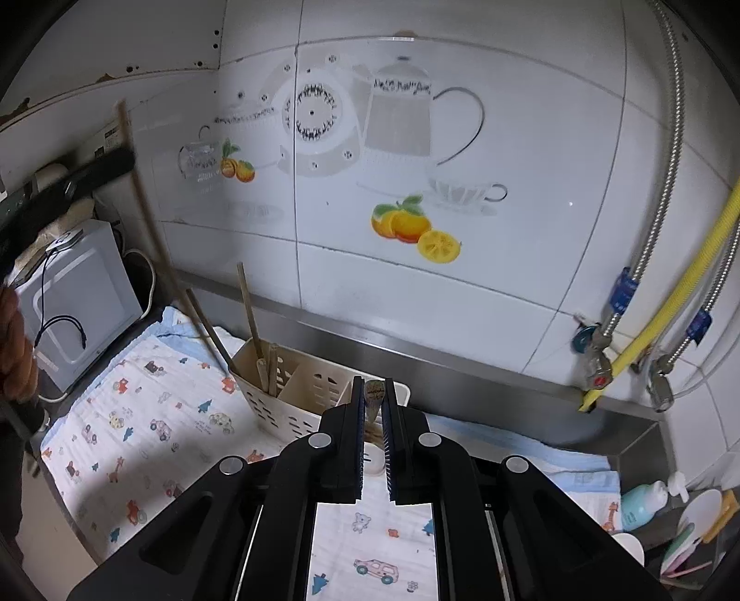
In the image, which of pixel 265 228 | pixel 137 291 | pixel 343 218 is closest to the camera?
pixel 343 218

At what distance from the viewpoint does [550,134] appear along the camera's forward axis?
0.584 ft

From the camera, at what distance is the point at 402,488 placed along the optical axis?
6.5cm

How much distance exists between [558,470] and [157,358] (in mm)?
736

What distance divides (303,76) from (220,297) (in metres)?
0.359

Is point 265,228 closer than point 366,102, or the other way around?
point 366,102

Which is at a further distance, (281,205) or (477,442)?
(477,442)

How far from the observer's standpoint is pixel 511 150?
0.666 ft

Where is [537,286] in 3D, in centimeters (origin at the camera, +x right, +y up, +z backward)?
(18.3, 3.1, -27.0)

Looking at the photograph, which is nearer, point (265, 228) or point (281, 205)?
point (281, 205)

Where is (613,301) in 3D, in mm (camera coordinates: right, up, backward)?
(254, 14, -214)

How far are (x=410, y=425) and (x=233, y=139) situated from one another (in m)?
0.376

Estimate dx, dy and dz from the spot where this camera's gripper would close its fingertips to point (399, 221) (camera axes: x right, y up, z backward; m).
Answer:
(0.031, 0.134, -0.159)

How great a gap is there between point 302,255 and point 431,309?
177 millimetres

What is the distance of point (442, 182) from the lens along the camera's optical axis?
0.247 m

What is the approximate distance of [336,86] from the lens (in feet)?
0.711

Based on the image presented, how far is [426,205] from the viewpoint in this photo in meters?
0.268

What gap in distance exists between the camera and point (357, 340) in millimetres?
381

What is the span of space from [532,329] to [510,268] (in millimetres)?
88

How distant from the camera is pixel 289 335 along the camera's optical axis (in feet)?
1.371

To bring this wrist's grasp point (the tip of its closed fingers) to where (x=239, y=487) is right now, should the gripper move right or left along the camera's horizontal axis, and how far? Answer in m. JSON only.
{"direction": "left", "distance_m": 0.034}

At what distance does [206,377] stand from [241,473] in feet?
1.476

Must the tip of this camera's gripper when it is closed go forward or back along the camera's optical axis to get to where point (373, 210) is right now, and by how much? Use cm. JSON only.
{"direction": "forward", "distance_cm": 16.1}

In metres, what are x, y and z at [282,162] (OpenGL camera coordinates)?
(-0.101, 0.177, -0.288)

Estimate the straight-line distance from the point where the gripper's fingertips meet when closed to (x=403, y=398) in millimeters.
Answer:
165

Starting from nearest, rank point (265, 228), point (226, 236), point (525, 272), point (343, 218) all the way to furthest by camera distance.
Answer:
point (525, 272) < point (343, 218) < point (265, 228) < point (226, 236)

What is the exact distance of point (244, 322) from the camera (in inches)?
17.50
